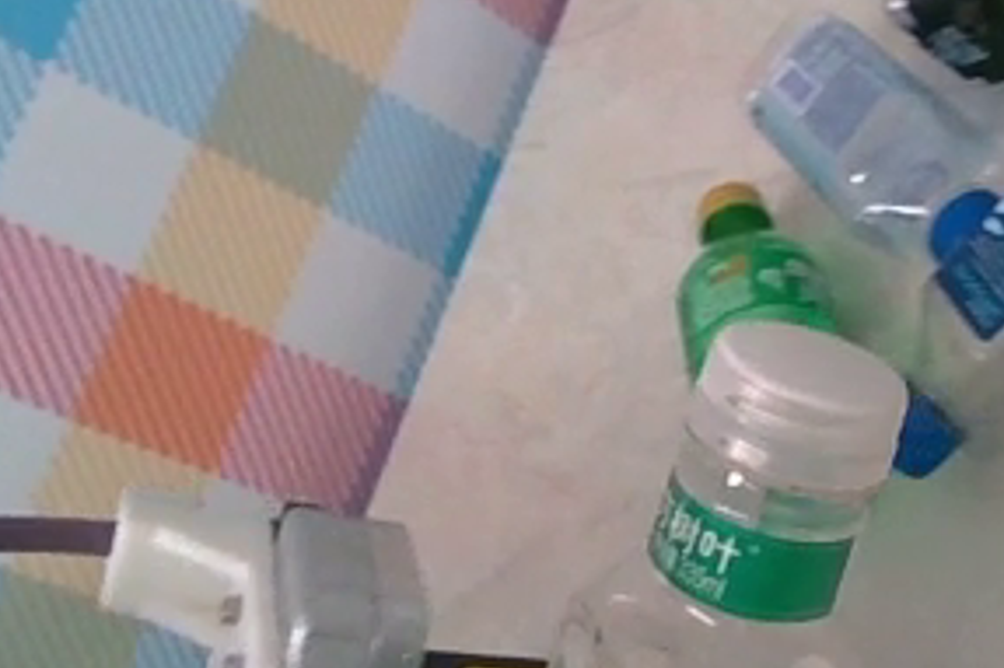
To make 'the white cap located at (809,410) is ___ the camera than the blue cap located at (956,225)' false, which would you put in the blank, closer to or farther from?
Farther from.
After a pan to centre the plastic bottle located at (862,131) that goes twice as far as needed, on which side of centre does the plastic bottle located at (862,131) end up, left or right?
Left.
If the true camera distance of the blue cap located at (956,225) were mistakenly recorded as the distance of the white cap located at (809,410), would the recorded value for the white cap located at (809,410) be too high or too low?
Too high.
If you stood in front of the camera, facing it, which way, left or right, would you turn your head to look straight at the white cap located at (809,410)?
Left.
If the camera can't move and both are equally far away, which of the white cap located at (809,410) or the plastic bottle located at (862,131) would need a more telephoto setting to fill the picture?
The white cap.
